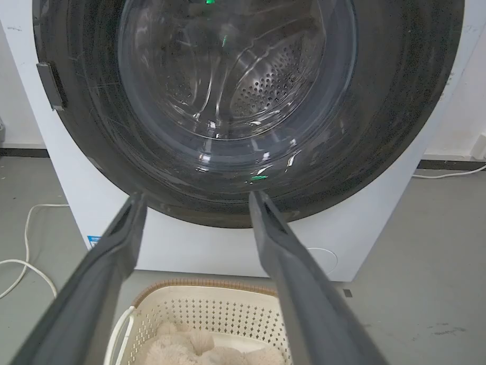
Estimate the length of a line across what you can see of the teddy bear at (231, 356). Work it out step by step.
Actual size ≈ 23.8 cm
Edges: (143, 356), (282, 356)
Size in pixels = 282 − 143 = 139 px
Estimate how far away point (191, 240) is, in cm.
53.6
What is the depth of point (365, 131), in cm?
33.2
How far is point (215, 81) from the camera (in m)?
0.394
